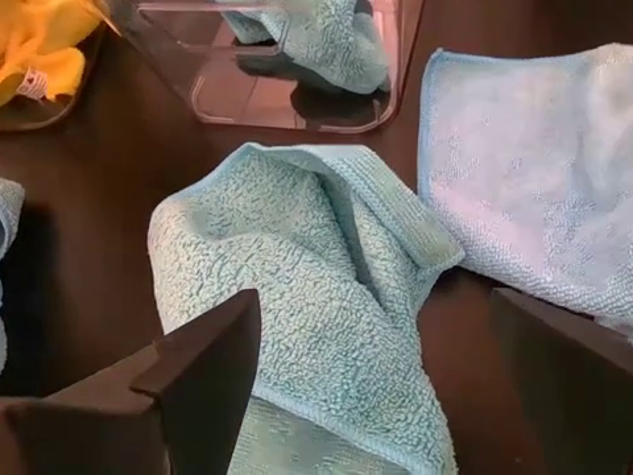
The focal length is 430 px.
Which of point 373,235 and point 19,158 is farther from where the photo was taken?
point 19,158

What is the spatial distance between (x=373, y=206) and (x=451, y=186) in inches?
2.33

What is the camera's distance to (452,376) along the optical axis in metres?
0.19

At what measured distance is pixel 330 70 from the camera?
0.25 m

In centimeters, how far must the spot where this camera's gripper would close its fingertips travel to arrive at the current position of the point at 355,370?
6.1

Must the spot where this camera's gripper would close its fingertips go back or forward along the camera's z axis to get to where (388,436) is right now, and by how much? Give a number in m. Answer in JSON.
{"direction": "forward", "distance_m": 0.044}

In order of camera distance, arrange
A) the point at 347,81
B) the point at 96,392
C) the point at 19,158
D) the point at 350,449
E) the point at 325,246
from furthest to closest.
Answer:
the point at 19,158
the point at 347,81
the point at 325,246
the point at 350,449
the point at 96,392

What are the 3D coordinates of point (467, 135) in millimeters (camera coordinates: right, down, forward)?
(86, -58, 239)

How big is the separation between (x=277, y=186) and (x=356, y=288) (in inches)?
3.53

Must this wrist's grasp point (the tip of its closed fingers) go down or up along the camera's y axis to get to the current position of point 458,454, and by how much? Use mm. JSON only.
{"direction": "down", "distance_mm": 72}

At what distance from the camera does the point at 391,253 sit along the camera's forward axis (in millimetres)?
188

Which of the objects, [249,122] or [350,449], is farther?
[249,122]

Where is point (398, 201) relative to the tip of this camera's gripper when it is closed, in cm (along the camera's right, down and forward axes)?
(2.2, -3.6, 8.0)

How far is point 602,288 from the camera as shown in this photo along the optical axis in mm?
166

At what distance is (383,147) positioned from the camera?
0.840ft

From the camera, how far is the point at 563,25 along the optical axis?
271mm

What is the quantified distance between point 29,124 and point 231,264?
0.800ft

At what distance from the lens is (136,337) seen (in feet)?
0.78

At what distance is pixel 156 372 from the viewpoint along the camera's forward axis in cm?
6.6

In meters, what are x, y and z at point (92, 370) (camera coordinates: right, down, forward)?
(-0.120, 0.071, 0.234)

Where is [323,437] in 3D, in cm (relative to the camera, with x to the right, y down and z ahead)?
(0.3, 8.0, 17.1)

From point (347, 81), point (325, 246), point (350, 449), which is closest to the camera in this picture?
point (350, 449)

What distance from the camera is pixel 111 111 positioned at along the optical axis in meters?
0.33

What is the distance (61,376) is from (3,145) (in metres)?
0.20

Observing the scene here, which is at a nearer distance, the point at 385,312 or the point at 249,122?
the point at 385,312

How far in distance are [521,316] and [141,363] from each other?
73 millimetres

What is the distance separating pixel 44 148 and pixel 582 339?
0.36 metres
